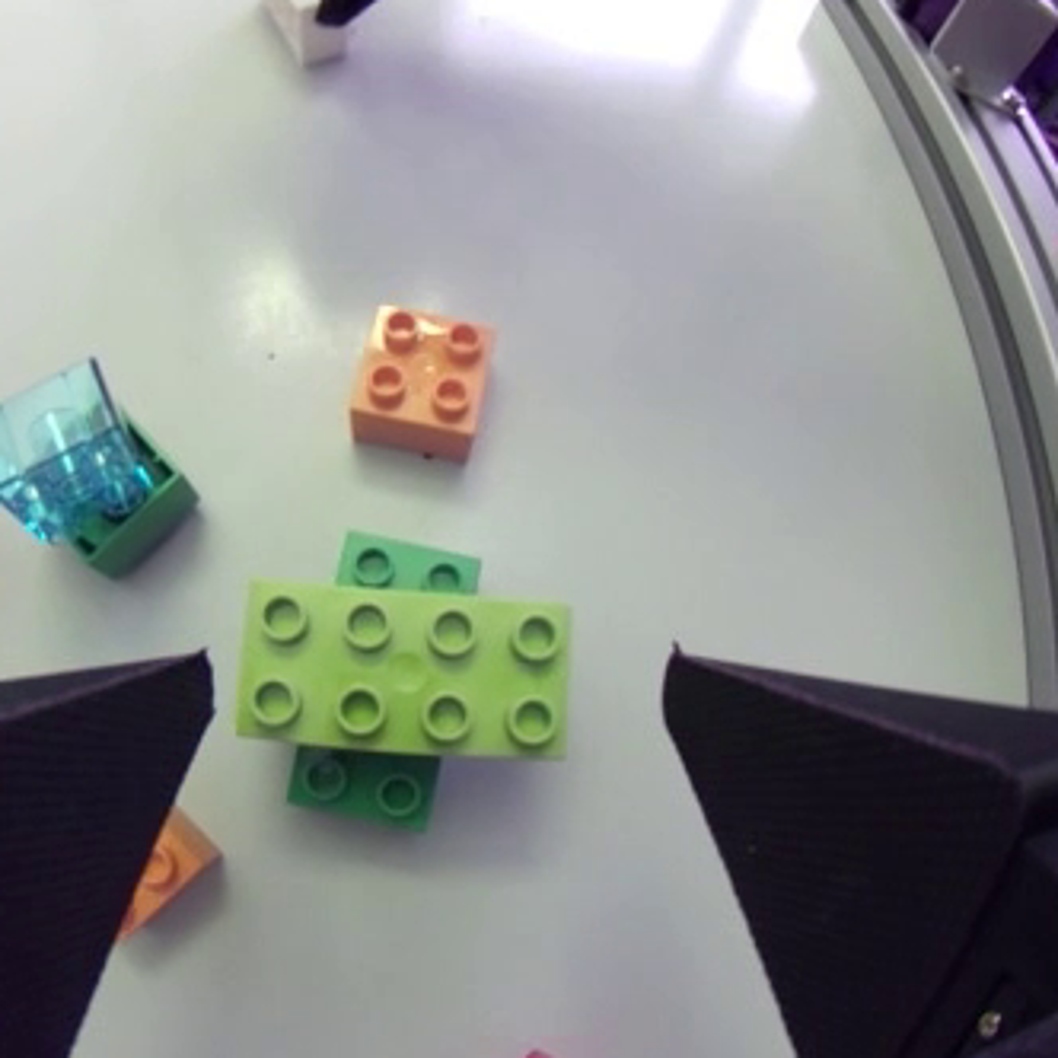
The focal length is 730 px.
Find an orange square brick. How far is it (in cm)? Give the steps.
Pixel: (422, 380)
Edges: (358, 371), (484, 395)
Apparent size = √((484 - 358)² + (395 - 371)²) = 128 px
Physical size ≈ 3.1 cm
Depth = focal length × physical size / apparent size = 730 × 3.1 / 128 = 17.7 cm
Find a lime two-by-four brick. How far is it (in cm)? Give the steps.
Pixel: (399, 667)
Edges: (241, 663), (568, 680)
Apparent size = √((568 - 241)² + (680 - 663)²) = 327 px
Physical size ≈ 6.2 cm
Depth = focal length × physical size / apparent size = 730 × 6.2 / 327 = 13.8 cm
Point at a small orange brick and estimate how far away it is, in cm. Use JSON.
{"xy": [176, 874], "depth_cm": 13.5}
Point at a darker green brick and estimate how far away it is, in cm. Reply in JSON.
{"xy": [390, 785], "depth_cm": 14.6}
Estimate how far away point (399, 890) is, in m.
0.15
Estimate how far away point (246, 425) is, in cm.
19.0
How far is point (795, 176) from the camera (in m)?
0.24
